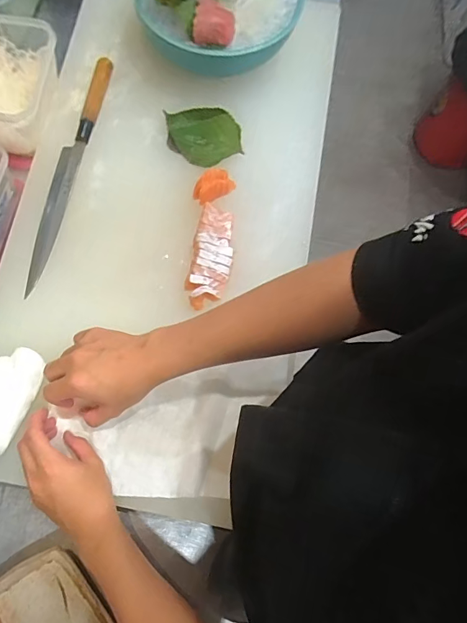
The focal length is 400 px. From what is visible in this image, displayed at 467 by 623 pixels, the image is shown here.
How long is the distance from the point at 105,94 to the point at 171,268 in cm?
28.5

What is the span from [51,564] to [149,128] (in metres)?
0.586

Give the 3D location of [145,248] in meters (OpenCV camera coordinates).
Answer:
(-0.124, -0.077, 0.543)

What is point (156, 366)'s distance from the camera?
37.8 centimetres

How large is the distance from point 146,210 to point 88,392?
295 millimetres

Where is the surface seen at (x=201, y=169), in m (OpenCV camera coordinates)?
(-0.055, -0.186, 0.608)

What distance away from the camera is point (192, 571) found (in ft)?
1.358

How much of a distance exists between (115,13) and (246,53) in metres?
0.255

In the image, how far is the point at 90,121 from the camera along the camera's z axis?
1.957 feet

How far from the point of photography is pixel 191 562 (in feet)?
1.329

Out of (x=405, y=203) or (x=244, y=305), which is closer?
(x=244, y=305)

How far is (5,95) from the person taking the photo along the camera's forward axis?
1.964ft

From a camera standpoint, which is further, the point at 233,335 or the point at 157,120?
the point at 157,120

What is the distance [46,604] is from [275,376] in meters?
0.369

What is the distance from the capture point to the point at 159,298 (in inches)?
20.27

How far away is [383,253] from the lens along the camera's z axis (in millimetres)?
354

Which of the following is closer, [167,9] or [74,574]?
[74,574]

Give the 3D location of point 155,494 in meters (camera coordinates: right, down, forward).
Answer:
(-0.089, 0.210, 0.409)

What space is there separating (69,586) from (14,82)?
0.700 m

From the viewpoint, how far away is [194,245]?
53.8 centimetres

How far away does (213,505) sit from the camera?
0.420 meters

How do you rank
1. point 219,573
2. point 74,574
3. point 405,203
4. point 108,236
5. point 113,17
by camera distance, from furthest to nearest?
point 405,203, point 113,17, point 108,236, point 219,573, point 74,574

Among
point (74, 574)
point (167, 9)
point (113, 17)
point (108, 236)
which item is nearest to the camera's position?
point (74, 574)
